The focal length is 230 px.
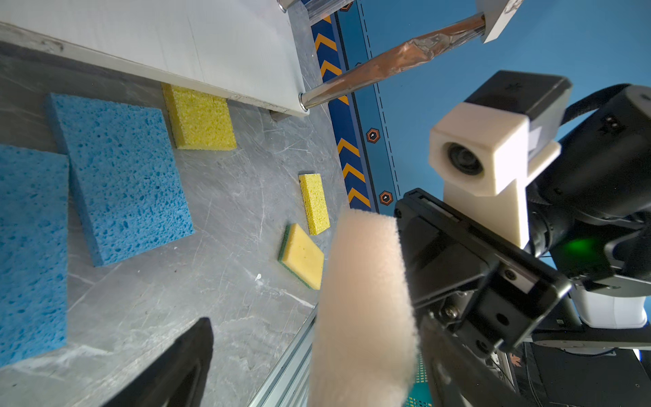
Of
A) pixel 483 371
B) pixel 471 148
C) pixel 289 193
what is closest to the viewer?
pixel 483 371

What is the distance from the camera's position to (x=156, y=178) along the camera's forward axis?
0.21 m

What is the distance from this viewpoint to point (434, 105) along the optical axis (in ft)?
2.19

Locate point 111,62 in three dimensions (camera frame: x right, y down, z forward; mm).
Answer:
(-142, -89, 158)

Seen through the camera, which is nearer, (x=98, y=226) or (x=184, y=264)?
(x=98, y=226)

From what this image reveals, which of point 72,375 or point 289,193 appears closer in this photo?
point 72,375

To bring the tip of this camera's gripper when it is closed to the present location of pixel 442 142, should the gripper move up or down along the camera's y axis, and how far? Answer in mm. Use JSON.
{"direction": "up", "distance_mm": 76}

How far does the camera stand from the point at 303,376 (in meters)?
0.38

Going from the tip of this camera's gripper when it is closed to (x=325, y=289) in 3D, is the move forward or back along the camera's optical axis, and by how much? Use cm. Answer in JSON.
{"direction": "back", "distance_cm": 1.8}

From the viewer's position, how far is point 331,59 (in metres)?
0.76

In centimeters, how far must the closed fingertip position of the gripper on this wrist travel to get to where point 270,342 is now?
28.1

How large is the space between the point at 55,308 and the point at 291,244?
268mm

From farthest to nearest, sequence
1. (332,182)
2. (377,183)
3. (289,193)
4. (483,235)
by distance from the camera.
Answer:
(377,183) > (332,182) > (289,193) > (483,235)

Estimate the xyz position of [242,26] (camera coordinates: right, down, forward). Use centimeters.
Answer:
(-9.3, -20.2, 28.5)

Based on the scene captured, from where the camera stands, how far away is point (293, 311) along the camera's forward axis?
15.27 inches

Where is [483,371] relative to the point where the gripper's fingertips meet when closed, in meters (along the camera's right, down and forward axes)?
(0.048, -0.005, -0.029)

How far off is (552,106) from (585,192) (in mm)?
98

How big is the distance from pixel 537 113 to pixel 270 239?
33.3 cm

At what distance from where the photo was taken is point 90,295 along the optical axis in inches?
6.75

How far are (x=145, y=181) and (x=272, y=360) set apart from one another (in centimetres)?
27.7

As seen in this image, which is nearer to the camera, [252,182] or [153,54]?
[153,54]

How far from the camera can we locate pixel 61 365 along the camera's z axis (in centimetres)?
15.3

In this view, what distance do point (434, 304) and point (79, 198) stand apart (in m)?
0.26

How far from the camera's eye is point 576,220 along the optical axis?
0.506 ft

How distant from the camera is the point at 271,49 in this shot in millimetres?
337

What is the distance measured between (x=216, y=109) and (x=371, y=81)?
0.755ft

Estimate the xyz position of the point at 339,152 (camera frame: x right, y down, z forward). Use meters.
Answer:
(0.079, -0.153, 0.794)
